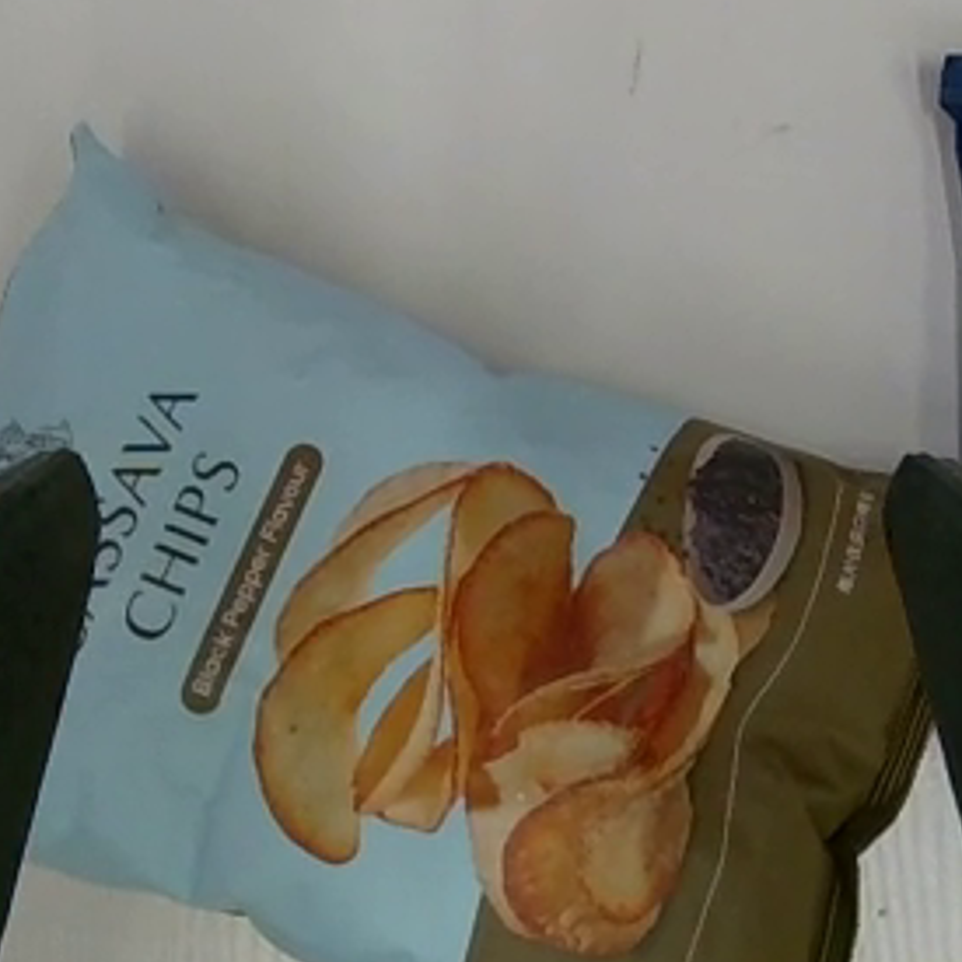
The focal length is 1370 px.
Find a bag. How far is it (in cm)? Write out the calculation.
Position in the image: (501, 683)
Opposite edges: (296, 954), (545, 380)
Size in the image = √((545 − 296)² + (954 − 380)²) = 626 px
Physical size ≈ 13.8 cm
Depth = focal length × physical size / size in the image = 1370 × 13.8 / 626 = 30.2 cm
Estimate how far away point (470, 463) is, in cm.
30.9
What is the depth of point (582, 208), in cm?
39.9
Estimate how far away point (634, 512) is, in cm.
31.1
